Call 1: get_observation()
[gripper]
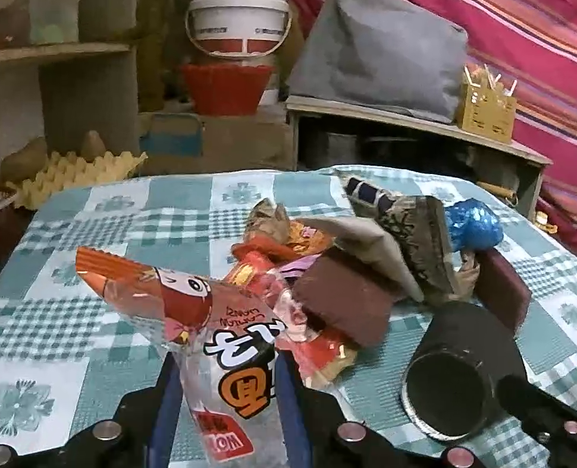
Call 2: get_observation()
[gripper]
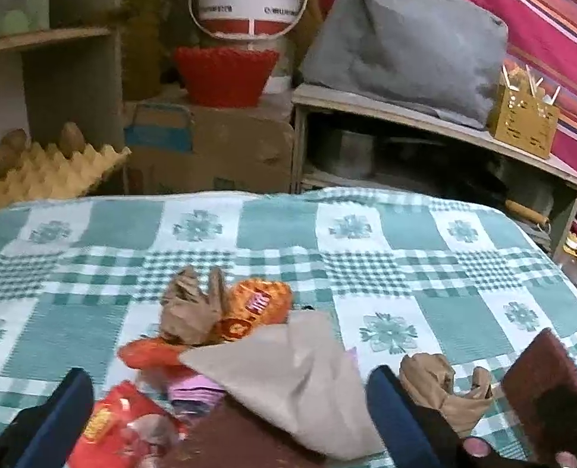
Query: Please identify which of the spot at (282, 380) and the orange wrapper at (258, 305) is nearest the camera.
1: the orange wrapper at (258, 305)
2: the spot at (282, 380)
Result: 2
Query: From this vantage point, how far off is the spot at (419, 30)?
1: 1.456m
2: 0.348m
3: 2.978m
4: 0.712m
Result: 4
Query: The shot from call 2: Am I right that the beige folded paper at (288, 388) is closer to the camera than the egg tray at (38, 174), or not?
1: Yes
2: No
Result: 1
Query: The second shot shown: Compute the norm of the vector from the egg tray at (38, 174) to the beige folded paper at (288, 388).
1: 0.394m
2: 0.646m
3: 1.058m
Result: 2
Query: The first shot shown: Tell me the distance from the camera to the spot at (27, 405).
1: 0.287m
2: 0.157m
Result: 2
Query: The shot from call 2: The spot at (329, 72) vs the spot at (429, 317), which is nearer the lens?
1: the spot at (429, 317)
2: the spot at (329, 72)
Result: 1
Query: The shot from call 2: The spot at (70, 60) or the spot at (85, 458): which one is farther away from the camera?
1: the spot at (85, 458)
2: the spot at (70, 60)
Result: 2
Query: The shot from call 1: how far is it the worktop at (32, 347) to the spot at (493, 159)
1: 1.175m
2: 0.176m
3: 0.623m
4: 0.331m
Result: 1
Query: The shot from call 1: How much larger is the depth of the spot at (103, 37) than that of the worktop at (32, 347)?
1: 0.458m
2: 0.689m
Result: 1
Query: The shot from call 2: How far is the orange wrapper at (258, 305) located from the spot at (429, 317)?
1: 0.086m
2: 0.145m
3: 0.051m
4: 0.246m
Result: 2
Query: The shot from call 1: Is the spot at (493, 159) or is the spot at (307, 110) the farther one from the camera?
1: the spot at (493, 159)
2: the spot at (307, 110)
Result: 1
